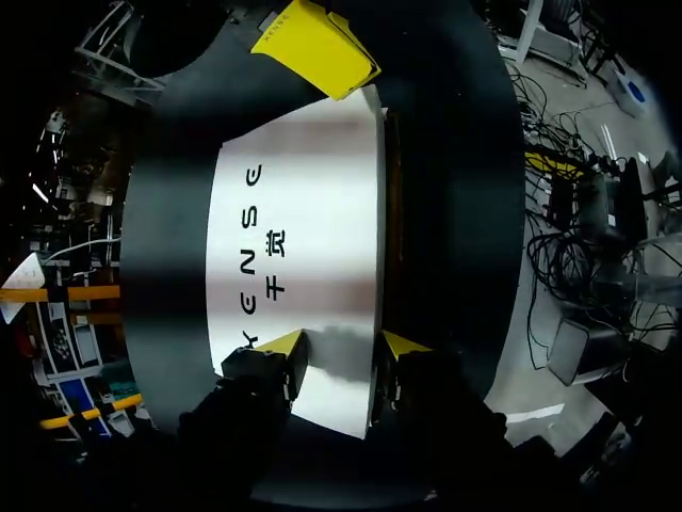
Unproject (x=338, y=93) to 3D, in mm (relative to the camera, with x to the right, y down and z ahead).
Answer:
(-2, -56, 66)

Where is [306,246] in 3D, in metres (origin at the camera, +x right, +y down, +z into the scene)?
(-0.017, -0.002, 0.107)

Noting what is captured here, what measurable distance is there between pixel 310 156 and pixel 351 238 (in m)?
0.05

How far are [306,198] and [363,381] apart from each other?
9.3 cm

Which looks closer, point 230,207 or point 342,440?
point 230,207

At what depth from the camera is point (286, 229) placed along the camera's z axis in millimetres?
112

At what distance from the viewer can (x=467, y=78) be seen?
129 millimetres

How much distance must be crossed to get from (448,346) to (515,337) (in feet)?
2.65

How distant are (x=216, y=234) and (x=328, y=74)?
0.12 metres

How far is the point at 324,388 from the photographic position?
4.09 inches

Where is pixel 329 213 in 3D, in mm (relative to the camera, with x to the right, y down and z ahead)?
(-6, -17, 102)

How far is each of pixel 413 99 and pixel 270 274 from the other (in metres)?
0.17

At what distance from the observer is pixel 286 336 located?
0.329 feet

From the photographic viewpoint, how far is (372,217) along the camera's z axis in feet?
0.31

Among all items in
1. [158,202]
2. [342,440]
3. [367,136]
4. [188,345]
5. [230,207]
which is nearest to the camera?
[367,136]

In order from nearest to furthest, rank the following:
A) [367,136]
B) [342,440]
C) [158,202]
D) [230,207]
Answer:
[367,136]
[230,207]
[342,440]
[158,202]

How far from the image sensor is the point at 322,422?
4.26 inches

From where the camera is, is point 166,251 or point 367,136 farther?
point 166,251

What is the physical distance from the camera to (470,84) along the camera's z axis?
0.13 meters

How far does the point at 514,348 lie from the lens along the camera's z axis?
624mm

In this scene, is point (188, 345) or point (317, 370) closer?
point (317, 370)

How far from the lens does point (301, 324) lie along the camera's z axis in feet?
0.35

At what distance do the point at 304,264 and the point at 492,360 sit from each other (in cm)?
14.9
